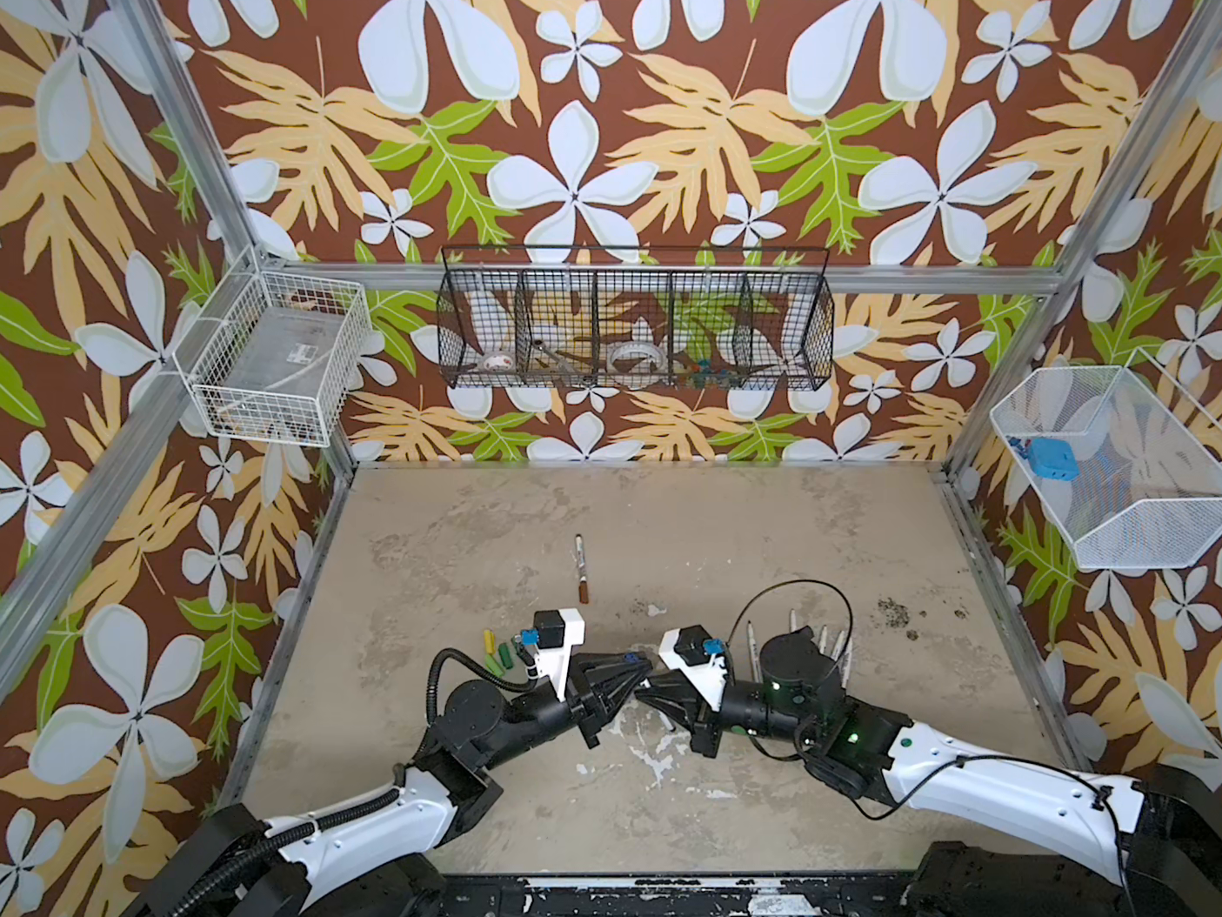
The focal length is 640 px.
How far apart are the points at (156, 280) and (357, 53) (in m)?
0.356
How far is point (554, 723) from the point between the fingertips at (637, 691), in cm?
11.5
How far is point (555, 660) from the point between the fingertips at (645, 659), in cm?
11.5
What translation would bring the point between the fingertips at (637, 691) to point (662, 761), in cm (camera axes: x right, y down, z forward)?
3.8, 13.1, 13.6
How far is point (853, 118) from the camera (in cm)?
79.5
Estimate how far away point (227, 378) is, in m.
0.839
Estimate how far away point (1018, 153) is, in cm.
83.0
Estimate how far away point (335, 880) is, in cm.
49.5
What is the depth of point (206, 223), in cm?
85.5
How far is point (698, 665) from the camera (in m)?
0.637
